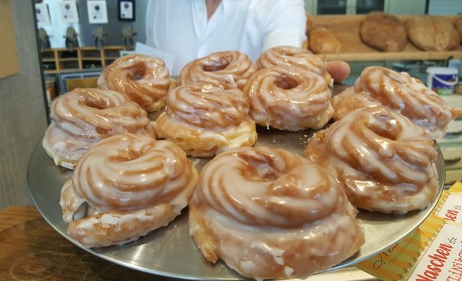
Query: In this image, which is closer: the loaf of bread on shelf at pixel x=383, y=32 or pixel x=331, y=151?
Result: Pixel x=331, y=151
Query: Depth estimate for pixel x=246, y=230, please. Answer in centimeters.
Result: Approximately 159 cm
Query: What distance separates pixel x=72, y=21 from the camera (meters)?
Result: Approximately 2.86 m
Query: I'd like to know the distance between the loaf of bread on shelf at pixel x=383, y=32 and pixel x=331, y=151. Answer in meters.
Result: Approximately 1.44 m
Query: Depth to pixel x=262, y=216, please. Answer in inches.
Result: Approximately 62 in
